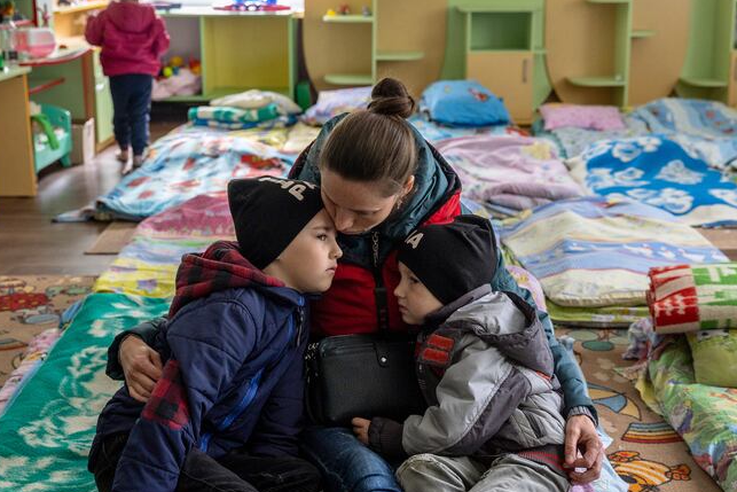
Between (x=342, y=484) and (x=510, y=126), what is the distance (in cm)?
437

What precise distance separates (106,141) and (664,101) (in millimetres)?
3370

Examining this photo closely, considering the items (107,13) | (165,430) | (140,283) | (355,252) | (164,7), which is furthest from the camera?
(164,7)

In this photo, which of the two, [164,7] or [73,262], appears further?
[164,7]

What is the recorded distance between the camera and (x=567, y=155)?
5439mm

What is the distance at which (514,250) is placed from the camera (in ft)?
12.4

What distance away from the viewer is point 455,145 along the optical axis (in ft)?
16.9

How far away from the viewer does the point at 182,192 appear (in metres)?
4.64

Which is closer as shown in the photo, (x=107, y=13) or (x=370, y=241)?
(x=370, y=241)

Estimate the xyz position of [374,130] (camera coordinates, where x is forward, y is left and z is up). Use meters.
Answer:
(1.78, -0.01, 0.20)

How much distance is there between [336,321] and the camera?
193 cm

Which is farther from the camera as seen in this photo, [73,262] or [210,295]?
[73,262]

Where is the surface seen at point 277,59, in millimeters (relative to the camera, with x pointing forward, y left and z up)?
(7273, 630, 1300)

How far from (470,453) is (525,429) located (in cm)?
10

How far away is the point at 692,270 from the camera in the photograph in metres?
2.80

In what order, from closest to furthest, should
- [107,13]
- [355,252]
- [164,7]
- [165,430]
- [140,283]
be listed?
1. [165,430]
2. [355,252]
3. [140,283]
4. [107,13]
5. [164,7]

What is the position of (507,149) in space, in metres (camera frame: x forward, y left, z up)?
(5.09, -0.68, 0.47)

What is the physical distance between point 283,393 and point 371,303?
259 millimetres

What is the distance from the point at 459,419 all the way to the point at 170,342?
0.48m

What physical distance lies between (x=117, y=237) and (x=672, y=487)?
8.74ft

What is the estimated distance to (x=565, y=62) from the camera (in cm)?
647

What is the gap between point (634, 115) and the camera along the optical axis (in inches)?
237

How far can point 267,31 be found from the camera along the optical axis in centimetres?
720
